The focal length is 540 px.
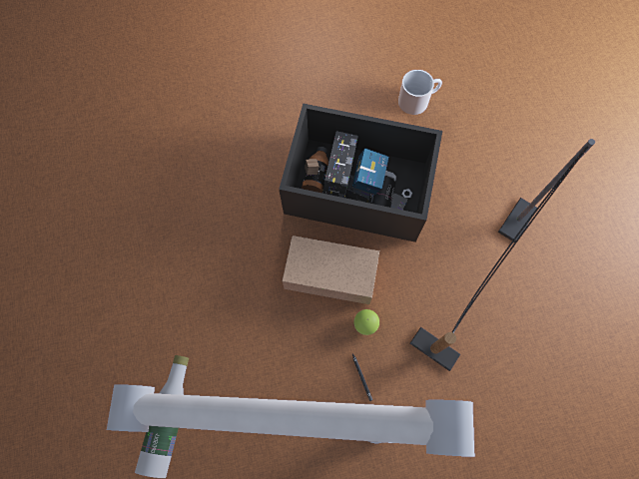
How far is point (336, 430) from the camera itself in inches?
28.62

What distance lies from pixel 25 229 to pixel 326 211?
2.810 feet

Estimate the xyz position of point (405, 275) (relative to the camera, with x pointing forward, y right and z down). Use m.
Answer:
(1.468, 0.235, 0.099)

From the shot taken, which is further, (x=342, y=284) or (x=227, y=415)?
(x=342, y=284)

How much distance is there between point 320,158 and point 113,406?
0.870 m

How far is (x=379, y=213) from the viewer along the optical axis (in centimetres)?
136.4

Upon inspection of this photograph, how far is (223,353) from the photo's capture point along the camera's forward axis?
1404 millimetres

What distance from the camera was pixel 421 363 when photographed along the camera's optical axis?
1391mm

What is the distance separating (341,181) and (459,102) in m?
0.516

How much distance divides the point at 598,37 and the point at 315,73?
2.999ft

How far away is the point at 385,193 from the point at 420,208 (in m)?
0.111

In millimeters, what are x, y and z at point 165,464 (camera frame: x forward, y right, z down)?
(1045, -299, 436)

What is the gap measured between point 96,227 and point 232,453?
28.59 inches

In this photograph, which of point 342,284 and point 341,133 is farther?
point 341,133

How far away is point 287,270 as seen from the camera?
138.9 centimetres

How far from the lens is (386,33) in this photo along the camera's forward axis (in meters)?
1.732

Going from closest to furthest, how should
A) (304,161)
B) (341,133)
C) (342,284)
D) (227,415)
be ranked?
(227,415) → (342,284) → (341,133) → (304,161)

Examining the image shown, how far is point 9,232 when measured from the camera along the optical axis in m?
1.520

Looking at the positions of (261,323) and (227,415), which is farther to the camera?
(261,323)

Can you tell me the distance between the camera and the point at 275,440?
133.3 cm

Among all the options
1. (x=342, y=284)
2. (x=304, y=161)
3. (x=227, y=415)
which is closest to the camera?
(x=227, y=415)

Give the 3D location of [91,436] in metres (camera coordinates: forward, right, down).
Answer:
(1.340, -0.567, 0.490)

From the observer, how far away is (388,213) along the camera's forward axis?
4.432ft
